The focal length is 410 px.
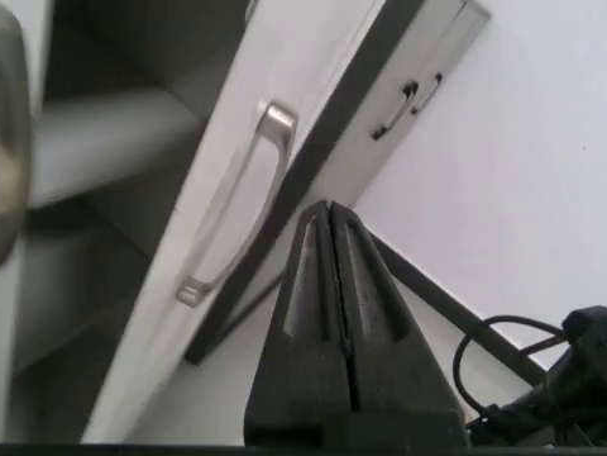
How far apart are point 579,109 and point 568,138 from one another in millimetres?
75

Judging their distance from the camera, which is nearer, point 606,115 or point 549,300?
point 606,115

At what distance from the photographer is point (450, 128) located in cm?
120.1

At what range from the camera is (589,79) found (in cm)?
103.5

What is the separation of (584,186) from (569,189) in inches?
1.39

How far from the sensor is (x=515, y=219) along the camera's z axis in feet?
4.015

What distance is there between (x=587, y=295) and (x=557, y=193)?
0.330m

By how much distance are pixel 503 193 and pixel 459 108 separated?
10.96 inches

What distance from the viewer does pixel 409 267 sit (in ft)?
4.622

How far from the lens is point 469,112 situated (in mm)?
1166

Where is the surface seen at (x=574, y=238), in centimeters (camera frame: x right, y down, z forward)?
(77.0, 3.1, 118.0)

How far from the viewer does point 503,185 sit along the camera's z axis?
1.202m

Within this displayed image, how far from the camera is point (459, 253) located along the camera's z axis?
1325 millimetres

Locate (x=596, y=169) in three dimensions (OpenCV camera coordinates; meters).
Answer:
(0.773, -0.156, 1.098)

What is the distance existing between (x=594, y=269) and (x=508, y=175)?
36.6 cm

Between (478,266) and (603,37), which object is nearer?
(603,37)

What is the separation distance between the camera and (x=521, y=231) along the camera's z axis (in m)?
1.227

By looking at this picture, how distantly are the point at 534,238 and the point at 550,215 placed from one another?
0.080 meters

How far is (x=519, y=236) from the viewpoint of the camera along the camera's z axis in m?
1.235

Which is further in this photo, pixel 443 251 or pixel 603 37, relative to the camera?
pixel 443 251

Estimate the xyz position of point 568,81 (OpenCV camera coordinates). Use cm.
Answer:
(67.0, -37.0, 105.3)
